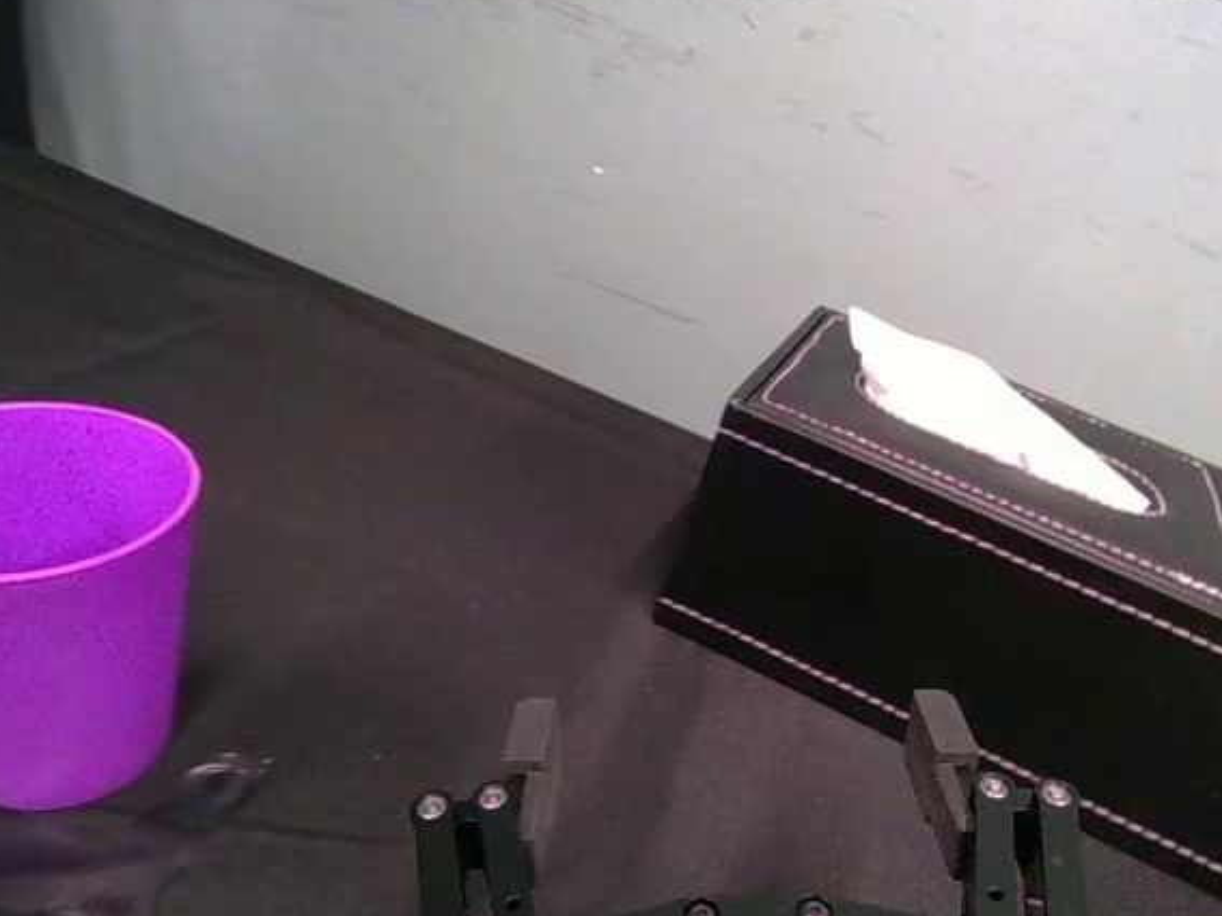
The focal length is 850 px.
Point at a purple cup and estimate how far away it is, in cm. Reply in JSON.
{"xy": [70, 595], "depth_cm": 16.1}
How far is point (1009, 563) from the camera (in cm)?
25.4
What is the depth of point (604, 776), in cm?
25.3
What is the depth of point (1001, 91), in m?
0.545
